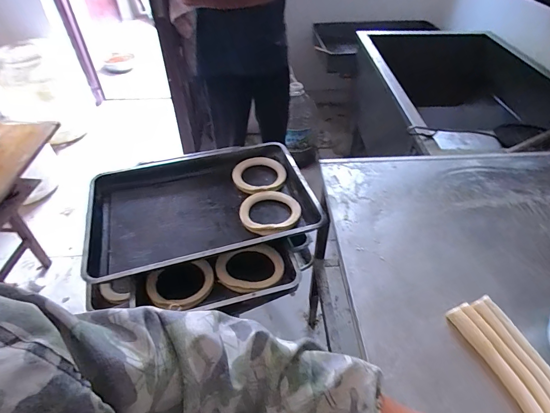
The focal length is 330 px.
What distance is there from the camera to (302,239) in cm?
95.4

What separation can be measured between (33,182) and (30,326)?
1688 mm

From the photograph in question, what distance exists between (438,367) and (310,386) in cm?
24.8

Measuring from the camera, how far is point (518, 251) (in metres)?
0.642

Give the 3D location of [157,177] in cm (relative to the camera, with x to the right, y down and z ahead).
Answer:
(-40.5, -10.0, 112.9)

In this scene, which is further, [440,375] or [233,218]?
[233,218]

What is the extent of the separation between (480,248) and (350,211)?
0.260 meters

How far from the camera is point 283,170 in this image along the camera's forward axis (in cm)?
113.1

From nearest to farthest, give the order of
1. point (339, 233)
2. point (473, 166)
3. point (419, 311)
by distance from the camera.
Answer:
point (419, 311)
point (339, 233)
point (473, 166)

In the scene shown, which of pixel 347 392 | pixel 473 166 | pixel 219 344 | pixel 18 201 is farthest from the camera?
pixel 18 201

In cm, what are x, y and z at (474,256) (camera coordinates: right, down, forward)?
(38.3, 9.6, 63.0)

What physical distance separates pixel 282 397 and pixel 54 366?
219 mm

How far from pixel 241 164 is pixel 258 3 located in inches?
31.82

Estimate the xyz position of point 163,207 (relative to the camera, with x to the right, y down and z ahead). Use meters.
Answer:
(-0.342, 0.002, 1.009)

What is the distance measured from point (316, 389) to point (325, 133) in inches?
106.68

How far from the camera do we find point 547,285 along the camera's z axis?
59.4 cm

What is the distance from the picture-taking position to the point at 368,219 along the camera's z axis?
0.705m

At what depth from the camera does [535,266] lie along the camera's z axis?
2.038 feet

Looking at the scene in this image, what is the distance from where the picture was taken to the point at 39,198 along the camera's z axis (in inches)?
93.76

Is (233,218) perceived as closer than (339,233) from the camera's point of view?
No

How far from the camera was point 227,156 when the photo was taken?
46.89 inches

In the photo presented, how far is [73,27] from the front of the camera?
187.7 centimetres
